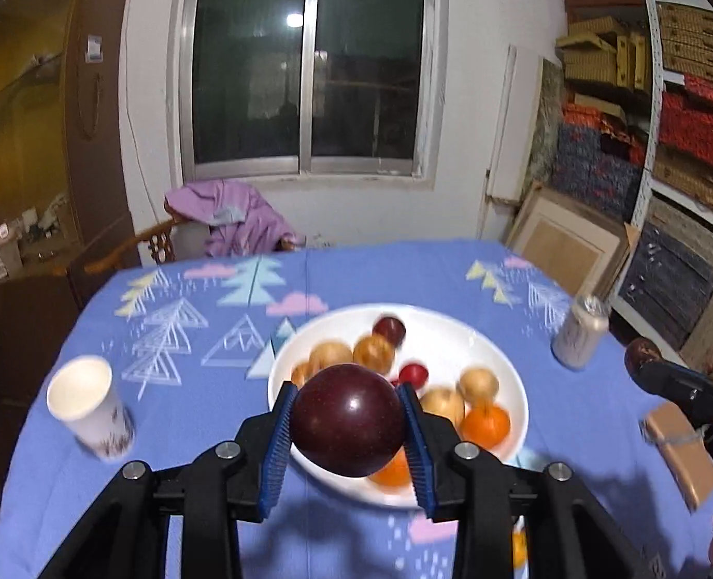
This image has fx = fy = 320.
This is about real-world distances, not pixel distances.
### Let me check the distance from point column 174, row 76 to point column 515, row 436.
154.7 cm

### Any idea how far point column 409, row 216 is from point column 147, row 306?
125.6 cm

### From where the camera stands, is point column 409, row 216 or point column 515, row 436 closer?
point column 515, row 436

